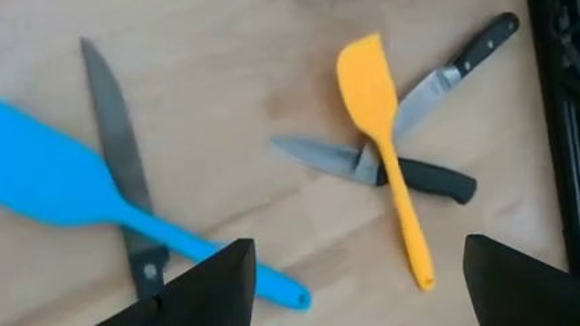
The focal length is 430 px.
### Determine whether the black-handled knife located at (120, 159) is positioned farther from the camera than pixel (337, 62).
No.

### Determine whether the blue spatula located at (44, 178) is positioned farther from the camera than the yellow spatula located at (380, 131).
No.

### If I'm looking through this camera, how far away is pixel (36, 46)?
Around 210 mm.

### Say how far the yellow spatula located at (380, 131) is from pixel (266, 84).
Around 83 mm.

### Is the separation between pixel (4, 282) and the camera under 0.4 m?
Yes.

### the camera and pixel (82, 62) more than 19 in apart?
No.

